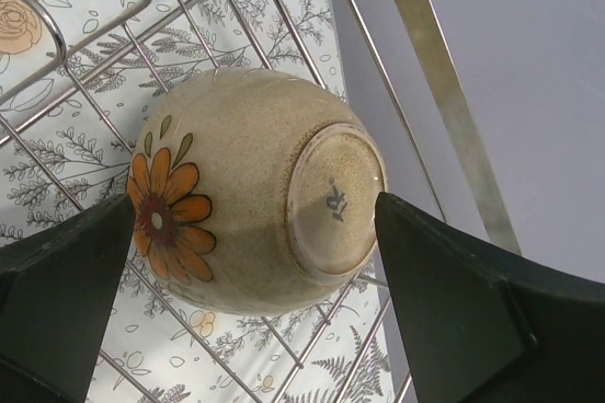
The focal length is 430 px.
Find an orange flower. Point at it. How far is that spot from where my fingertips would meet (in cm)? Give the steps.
Where the fingertips would meet: at (252, 203), depth ≈ 14.9 cm
Orange flower: at (189, 208), depth ≈ 14.1 cm
Forward = object depth − fingertip depth = 14.1 − 14.9 = -0.8 cm
Right of the fingertips ≈ -2.1 cm
Down from the fingertips ≈ 0.1 cm
Total distance = √(forward² + right² + down²) = √((-0.8)² + (-2.1)² + 0.1²) = 2.2 cm
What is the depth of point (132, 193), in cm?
16.5
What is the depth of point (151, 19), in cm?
21.2
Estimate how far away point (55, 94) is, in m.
0.183
